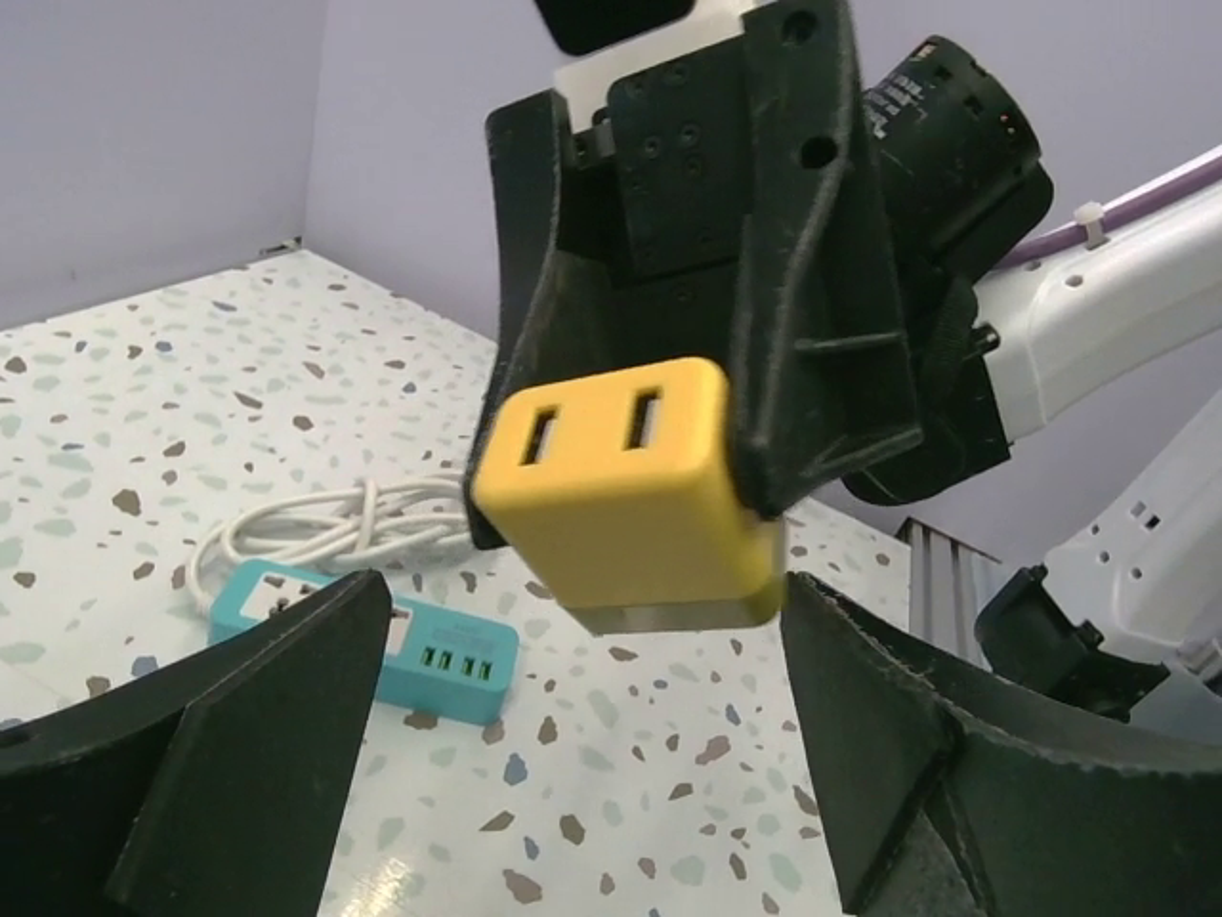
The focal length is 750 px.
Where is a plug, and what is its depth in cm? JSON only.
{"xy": [604, 478], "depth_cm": 10.6}
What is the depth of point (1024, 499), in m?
0.704
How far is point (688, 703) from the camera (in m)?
0.466
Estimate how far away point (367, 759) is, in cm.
37.0
